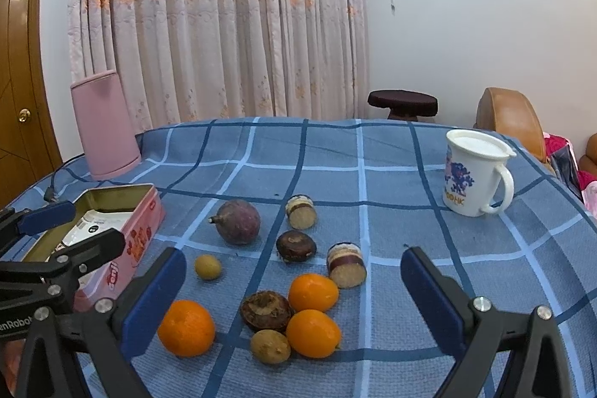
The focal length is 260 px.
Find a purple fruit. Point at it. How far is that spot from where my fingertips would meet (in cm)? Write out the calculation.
Where the fingertips would meet: pixel (293, 247), depth ≈ 12.9 cm
Purple fruit: pixel (237, 219), depth ≈ 25.9 cm
Ahead = object depth - fingertip depth = 25.9 - 12.9 = 13.0 cm
Right of the fingertips ≈ -5.7 cm
Down from the fingertips ≈ 0.8 cm
Distance = √(ahead² + right² + down²) = √(13.0² + (-5.7)² + 0.8²) = 14.2 cm
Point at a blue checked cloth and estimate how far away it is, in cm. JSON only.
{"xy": [373, 177], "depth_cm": 39.1}
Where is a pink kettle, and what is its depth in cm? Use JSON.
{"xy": [103, 120], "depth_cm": 42.6}
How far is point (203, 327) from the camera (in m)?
0.157
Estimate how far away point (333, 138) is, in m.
0.469
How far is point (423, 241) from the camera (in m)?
0.258
